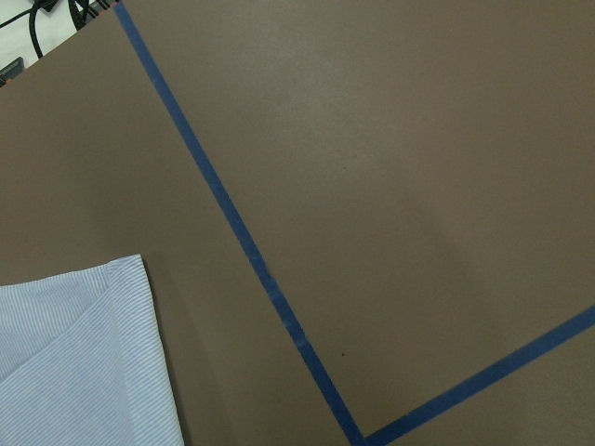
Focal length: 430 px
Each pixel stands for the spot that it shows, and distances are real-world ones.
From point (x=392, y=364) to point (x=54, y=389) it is 0.253m.
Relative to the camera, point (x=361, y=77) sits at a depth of 0.320m.
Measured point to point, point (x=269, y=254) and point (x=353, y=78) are 0.145m apart.
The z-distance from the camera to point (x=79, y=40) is 0.373m.
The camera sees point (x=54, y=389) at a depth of 0.325m.
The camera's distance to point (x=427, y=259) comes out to 0.293m.
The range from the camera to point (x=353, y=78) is 0.321m.
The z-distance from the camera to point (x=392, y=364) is 0.287m.
